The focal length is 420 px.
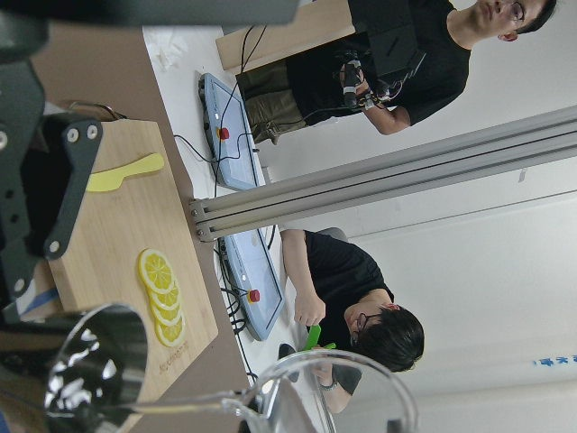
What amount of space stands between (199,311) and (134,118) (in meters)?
0.286

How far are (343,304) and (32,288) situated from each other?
4.430ft

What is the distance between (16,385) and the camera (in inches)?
5.14

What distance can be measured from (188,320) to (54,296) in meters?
0.202

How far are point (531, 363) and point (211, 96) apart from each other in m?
2.171

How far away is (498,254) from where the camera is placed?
2422 millimetres

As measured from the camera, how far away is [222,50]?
1235mm

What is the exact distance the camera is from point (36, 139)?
0.154m

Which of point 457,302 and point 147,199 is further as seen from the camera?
point 457,302

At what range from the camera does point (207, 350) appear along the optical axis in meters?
0.626

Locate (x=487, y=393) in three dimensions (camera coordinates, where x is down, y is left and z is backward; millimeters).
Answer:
(974, -1078, -2268)

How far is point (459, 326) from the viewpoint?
257.8 cm

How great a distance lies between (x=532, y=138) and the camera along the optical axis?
0.532 meters

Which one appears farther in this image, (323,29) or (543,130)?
(323,29)

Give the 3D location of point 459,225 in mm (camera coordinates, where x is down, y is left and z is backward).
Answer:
(58, -992, -2435)

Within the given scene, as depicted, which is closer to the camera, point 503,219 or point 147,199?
point 147,199

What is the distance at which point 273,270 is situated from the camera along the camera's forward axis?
1.172m

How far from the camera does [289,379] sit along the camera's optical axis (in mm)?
154

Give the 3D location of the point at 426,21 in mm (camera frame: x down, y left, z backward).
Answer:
(-680, -482, -1461)

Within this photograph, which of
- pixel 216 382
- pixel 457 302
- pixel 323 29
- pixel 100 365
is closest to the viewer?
pixel 100 365

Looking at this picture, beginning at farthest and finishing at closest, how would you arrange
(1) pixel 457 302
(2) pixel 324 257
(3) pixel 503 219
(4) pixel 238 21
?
(1) pixel 457 302 > (3) pixel 503 219 > (2) pixel 324 257 > (4) pixel 238 21

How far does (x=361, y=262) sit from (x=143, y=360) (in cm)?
131.6

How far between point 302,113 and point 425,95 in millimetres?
472
